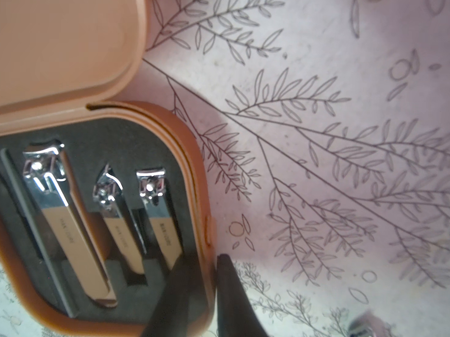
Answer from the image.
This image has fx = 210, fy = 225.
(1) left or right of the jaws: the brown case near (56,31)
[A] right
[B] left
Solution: B
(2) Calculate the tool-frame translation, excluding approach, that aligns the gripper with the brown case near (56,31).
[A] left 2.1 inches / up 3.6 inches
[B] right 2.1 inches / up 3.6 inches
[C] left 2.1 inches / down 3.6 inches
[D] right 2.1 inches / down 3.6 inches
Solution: A
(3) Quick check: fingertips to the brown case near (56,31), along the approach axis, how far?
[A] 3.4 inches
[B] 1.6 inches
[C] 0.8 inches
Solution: C
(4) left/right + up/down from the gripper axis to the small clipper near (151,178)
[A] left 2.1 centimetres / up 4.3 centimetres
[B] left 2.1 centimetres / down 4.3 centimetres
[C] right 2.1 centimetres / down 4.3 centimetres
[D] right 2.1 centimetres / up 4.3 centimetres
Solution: A
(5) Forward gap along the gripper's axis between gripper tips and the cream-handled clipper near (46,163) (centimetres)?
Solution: 0.9 centimetres
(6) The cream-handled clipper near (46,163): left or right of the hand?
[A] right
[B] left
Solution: B
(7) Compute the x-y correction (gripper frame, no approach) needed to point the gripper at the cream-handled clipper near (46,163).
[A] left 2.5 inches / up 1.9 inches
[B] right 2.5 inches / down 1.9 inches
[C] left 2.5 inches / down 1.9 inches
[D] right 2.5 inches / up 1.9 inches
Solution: A
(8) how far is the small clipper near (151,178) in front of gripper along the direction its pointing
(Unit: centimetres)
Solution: 0.7 centimetres
